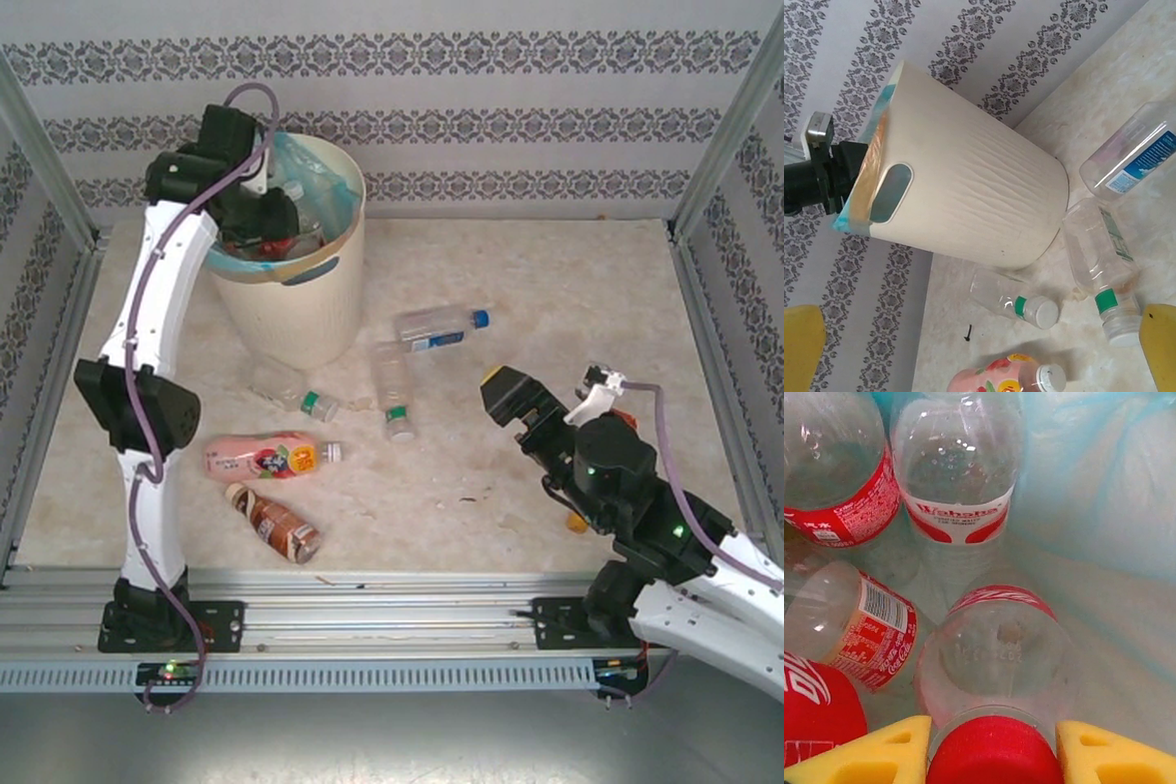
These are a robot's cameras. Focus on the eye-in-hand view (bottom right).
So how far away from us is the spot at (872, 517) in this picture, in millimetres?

195 mm from the camera.

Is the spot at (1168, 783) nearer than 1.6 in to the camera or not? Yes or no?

no

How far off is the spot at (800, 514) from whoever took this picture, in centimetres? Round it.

Depth: 17 cm.

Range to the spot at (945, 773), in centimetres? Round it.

It's about 7 cm away.

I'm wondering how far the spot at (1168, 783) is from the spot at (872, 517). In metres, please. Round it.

I get 0.17 m.

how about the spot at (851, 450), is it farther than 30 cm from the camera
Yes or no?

no

